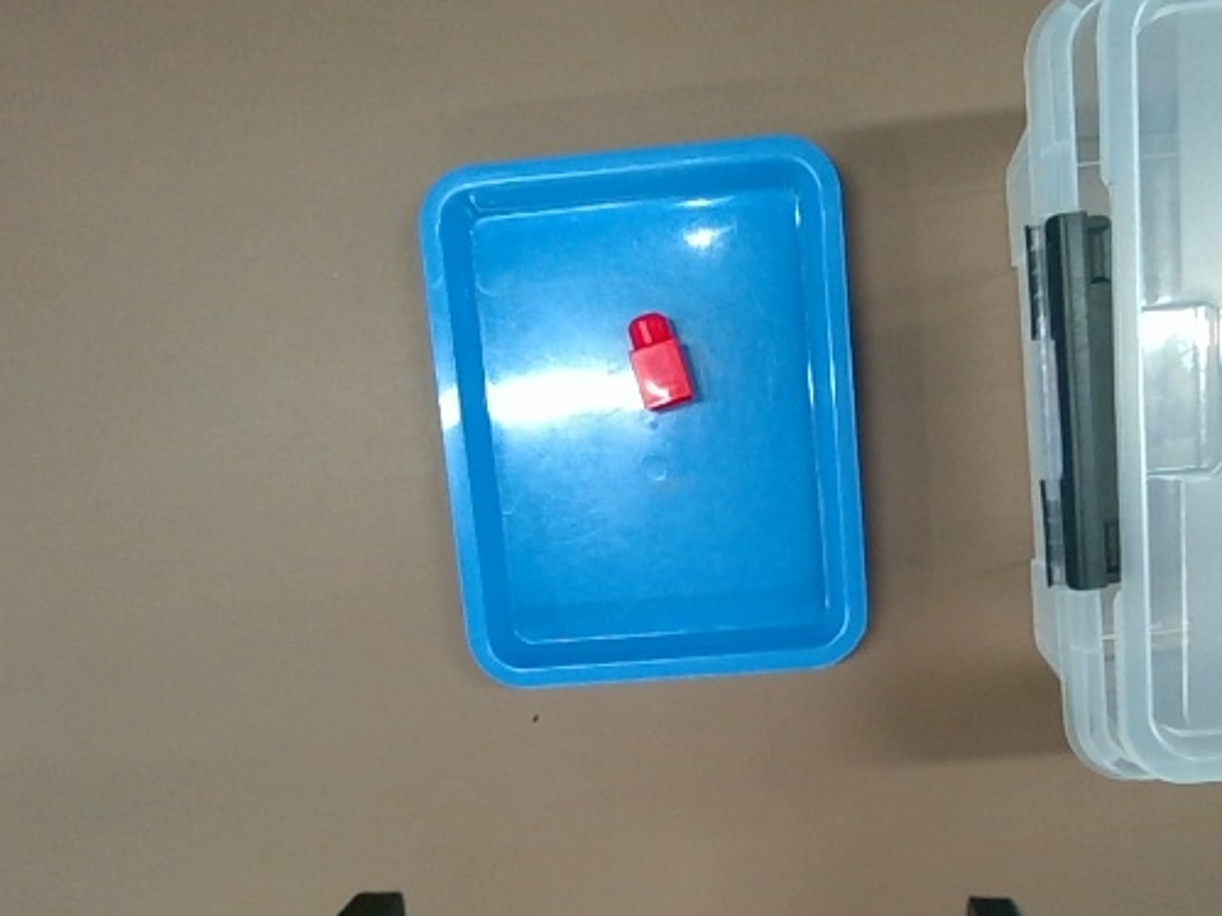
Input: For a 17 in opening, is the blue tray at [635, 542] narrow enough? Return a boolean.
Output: true
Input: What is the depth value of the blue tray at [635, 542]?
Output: approximately 64.5 cm
